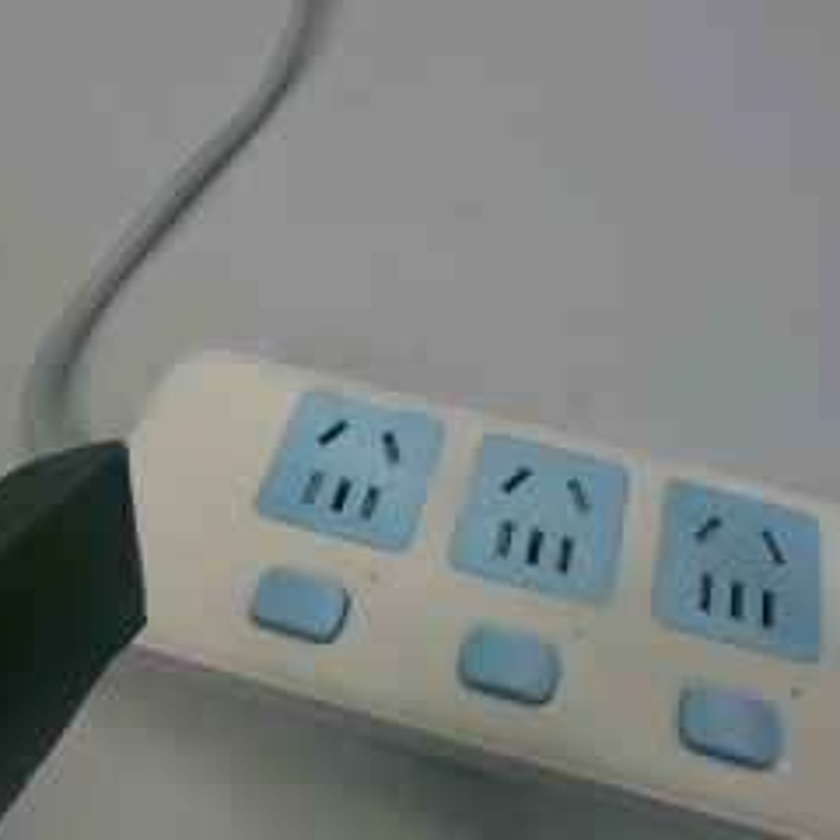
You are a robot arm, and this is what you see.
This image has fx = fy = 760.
what is distance of the small rounded blue button to the camera
Measure in cm.
~14.5 centimetres

What length does the small rounded blue button have (cm)?
~1.8 centimetres

How broad is the small rounded blue button (cm)?
~1.2 centimetres

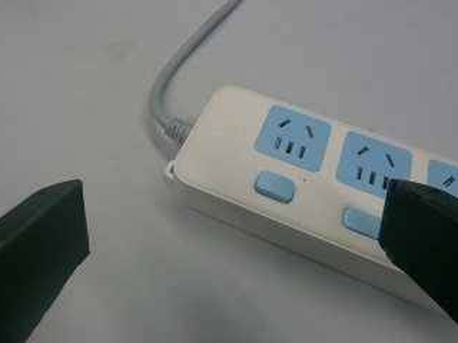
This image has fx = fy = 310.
what is distance of the blue sockets to the camera
Measure in cm.
~16.4 centimetres

What length does the switch have (cm)?
~1.9 centimetres

How broad is the switch (cm)?
~1.3 centimetres

